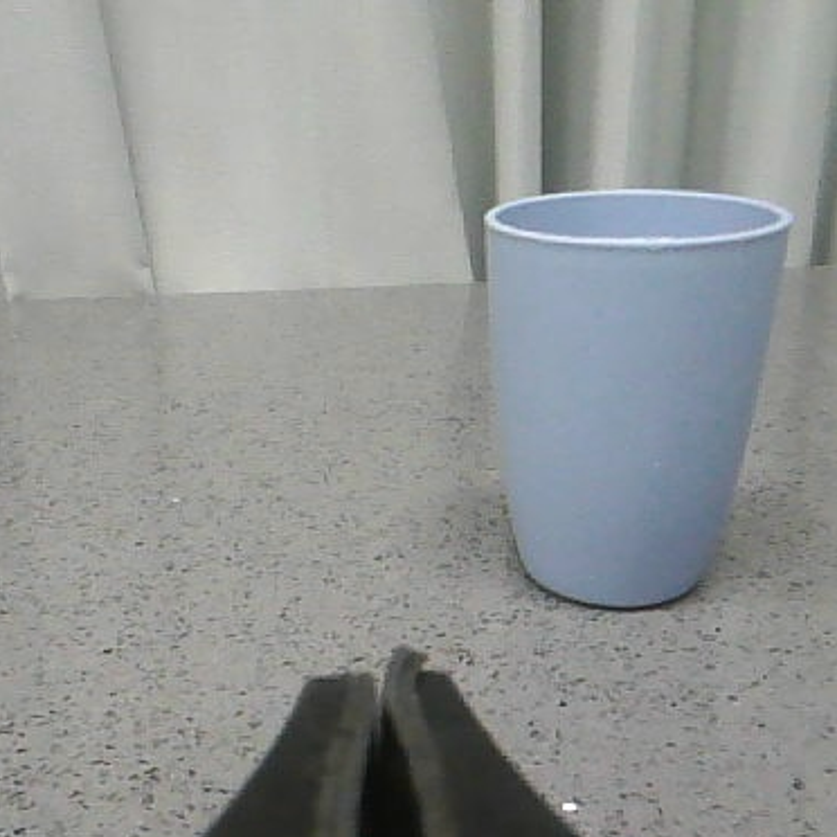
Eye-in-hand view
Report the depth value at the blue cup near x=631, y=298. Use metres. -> 0.26m.
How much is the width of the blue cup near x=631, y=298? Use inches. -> 3in.
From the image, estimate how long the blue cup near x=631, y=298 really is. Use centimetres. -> 12cm.
